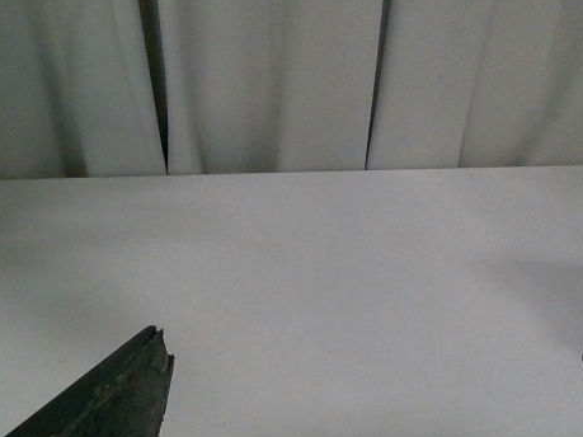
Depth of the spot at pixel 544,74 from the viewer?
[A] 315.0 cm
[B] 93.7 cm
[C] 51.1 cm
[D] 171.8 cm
C
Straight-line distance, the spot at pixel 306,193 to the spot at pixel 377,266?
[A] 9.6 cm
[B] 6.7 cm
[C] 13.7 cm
C
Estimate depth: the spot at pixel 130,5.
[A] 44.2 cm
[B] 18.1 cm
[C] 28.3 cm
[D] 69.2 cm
A
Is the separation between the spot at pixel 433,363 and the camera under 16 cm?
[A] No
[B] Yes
A
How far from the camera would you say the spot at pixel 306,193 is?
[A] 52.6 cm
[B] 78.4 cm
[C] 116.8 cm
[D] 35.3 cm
A
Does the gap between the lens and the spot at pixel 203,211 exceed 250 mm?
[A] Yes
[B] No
A
